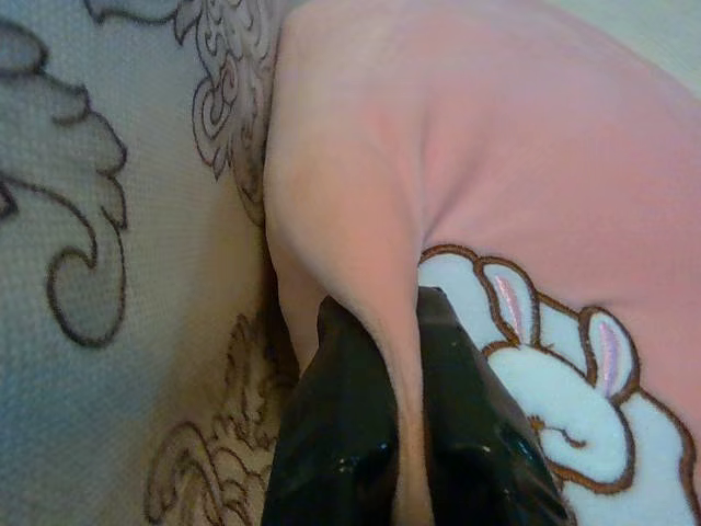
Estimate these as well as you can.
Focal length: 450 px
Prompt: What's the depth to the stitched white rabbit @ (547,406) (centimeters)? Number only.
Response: 9.5

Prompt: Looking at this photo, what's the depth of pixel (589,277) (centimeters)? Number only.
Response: 11.2

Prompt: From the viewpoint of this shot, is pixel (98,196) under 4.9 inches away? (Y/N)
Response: Y

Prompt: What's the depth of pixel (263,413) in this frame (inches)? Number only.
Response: 5.3

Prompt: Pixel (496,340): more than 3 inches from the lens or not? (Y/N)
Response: Y

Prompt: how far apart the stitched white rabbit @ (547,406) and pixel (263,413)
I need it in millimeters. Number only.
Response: 82

